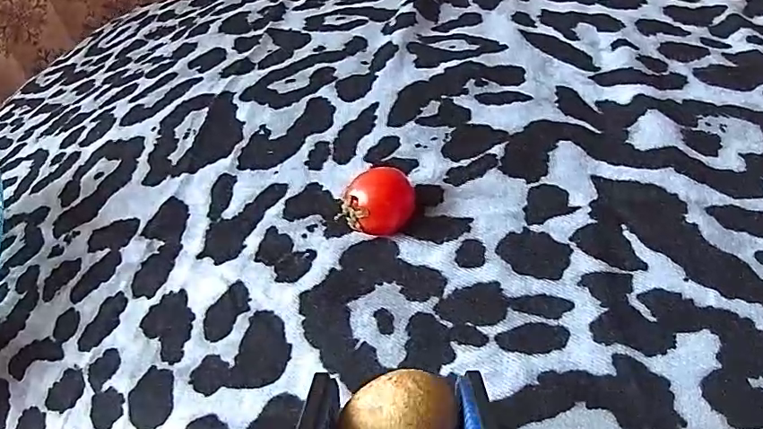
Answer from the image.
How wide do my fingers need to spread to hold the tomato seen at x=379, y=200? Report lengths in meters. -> About 0.028 meters
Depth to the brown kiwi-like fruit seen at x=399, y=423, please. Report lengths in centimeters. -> About 10.5 centimeters
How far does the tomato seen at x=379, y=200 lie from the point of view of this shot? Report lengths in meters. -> About 0.207 meters
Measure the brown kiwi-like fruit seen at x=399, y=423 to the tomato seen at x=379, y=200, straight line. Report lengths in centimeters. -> About 11.5 centimeters
